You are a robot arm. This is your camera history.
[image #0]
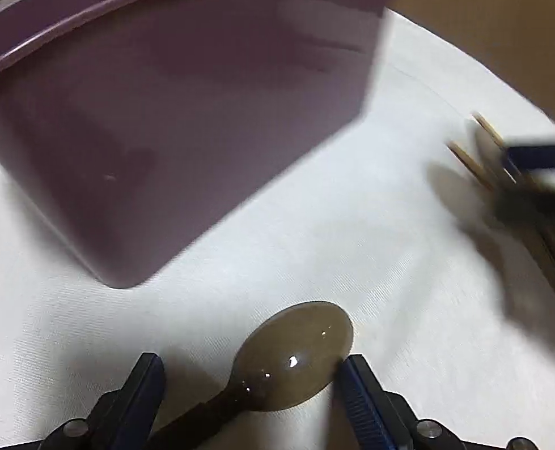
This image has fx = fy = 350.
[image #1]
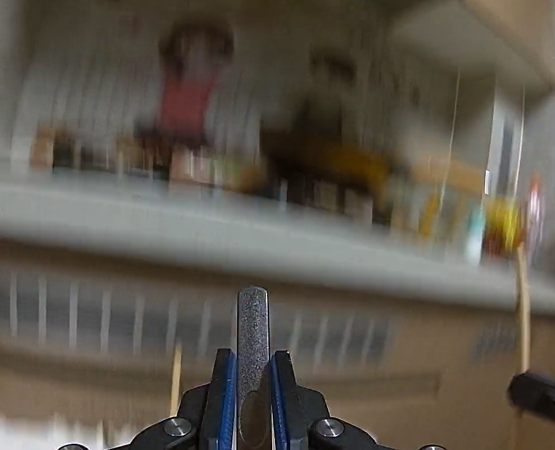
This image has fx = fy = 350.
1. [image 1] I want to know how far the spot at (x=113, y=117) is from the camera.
Approx. 80.7 centimetres
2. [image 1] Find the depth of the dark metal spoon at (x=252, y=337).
Approx. 12.9 centimetres
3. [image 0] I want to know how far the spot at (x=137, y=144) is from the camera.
Approx. 8.8 centimetres
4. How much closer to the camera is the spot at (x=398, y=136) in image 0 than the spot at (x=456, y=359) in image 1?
32.7 centimetres
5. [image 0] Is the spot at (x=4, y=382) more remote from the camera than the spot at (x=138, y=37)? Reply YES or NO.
YES
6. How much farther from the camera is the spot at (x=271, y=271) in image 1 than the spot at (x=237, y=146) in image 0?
26.5 centimetres
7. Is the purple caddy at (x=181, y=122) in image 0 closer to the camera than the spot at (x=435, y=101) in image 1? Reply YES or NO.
YES
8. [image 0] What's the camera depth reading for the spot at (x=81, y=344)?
Approx. 12.3 centimetres
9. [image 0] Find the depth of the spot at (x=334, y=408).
Approx. 11.7 centimetres
